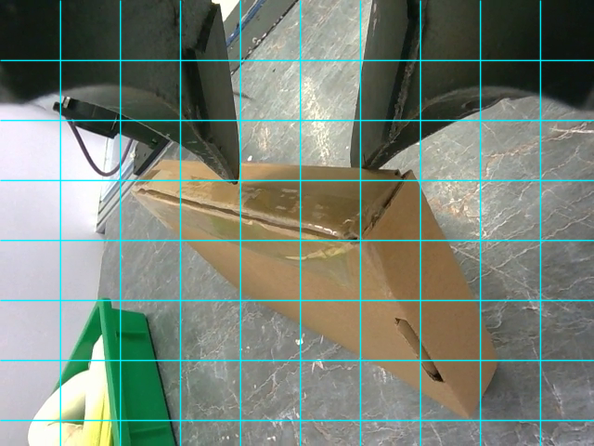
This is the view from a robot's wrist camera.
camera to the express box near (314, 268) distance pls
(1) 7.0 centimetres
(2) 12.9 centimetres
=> (2) 12.9 centimetres
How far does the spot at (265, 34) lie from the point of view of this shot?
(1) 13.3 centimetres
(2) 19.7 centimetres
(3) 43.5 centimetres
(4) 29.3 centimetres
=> (3) 43.5 centimetres
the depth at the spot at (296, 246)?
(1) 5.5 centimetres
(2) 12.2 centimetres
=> (2) 12.2 centimetres
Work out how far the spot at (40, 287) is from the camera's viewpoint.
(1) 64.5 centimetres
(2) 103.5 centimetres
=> (1) 64.5 centimetres
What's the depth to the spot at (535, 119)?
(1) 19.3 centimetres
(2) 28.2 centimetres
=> (1) 19.3 centimetres
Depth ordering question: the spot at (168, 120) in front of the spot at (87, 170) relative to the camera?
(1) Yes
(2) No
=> (1) Yes
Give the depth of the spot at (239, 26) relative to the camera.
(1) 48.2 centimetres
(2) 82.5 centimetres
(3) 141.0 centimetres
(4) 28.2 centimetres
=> (1) 48.2 centimetres
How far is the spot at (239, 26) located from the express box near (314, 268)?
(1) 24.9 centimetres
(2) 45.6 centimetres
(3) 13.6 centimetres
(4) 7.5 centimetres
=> (2) 45.6 centimetres
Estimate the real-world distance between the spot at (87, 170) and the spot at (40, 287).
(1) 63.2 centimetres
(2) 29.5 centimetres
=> (2) 29.5 centimetres
